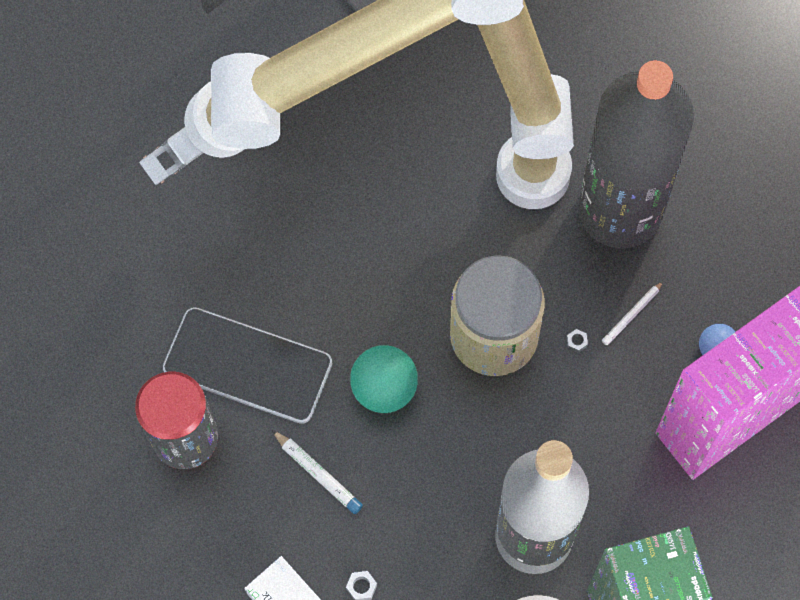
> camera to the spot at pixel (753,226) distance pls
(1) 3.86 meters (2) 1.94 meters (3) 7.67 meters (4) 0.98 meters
(2)
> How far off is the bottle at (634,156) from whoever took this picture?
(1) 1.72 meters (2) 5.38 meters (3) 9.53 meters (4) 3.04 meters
(1)
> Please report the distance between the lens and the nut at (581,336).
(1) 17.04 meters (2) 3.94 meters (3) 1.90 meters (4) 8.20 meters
(3)
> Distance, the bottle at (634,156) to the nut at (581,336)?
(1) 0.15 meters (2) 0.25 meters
(2)
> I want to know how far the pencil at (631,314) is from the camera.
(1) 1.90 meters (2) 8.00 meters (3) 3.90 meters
(1)
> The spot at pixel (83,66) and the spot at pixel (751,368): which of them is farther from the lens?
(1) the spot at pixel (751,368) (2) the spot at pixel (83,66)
(2)
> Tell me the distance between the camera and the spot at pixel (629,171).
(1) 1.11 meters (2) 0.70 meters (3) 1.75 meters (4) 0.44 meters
(3)
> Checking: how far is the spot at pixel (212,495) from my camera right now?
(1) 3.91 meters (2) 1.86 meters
(2)
